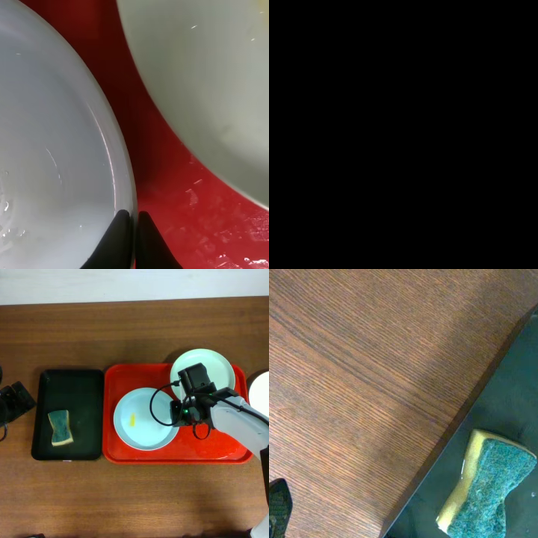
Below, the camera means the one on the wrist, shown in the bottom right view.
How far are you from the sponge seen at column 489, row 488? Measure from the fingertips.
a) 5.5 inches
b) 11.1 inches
a)
